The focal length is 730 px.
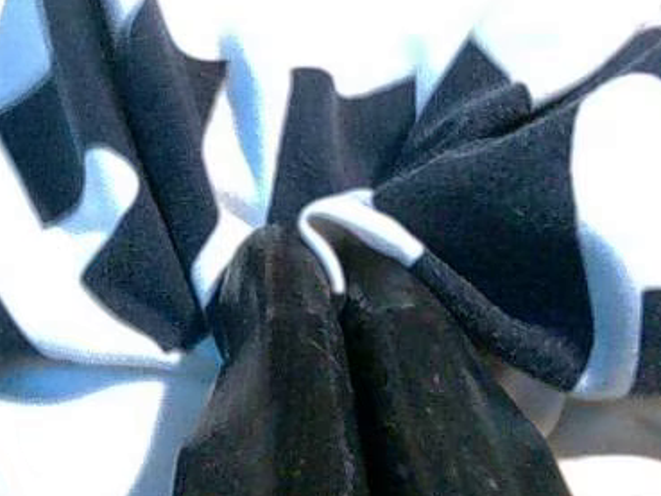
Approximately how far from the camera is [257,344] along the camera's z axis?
0.236ft

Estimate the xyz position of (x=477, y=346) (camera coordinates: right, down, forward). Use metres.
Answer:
(0.017, 0.012, 0.088)

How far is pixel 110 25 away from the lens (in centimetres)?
10.5

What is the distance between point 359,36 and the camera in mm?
119

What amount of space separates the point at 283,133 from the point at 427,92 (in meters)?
0.025

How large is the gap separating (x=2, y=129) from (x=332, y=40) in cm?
5.3

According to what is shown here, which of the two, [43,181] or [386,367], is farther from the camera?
[43,181]

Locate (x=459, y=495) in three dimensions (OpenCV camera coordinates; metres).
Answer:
(0.010, 0.020, 0.060)

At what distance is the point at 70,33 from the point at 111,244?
3.4 centimetres

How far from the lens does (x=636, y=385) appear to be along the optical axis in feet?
0.275

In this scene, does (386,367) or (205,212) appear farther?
(205,212)

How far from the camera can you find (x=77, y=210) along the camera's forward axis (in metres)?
0.096

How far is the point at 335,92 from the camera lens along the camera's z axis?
0.113 meters

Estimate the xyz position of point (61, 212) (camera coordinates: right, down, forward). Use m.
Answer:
(-0.037, -0.005, 0.097)

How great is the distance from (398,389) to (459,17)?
76 mm

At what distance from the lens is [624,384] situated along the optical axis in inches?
3.32

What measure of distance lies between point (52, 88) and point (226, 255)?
36mm

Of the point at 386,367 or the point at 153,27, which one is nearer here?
the point at 386,367

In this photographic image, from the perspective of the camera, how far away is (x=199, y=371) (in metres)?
0.096

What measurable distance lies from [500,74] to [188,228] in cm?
5.3

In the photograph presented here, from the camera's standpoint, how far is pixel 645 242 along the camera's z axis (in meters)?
0.082
